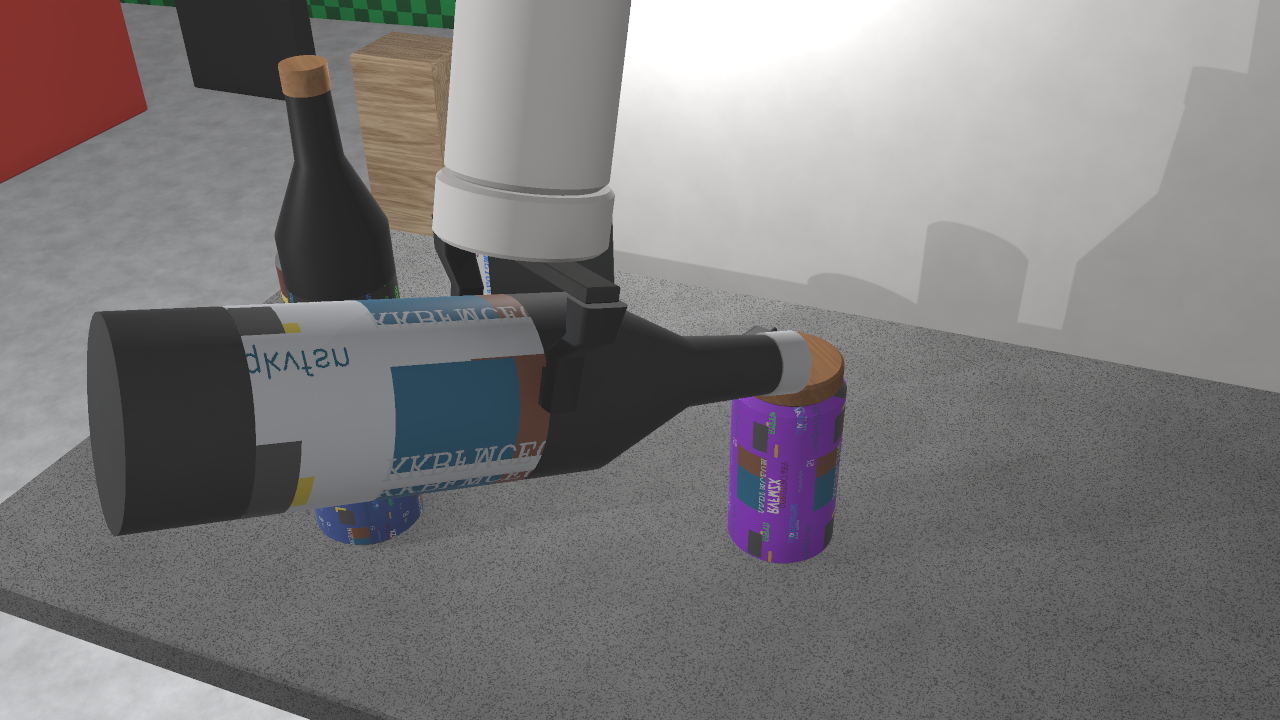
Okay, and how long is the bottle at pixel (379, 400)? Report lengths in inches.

11.9 inches

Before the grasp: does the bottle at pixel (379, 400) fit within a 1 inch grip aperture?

no

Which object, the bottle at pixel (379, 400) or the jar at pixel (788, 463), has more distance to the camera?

the jar

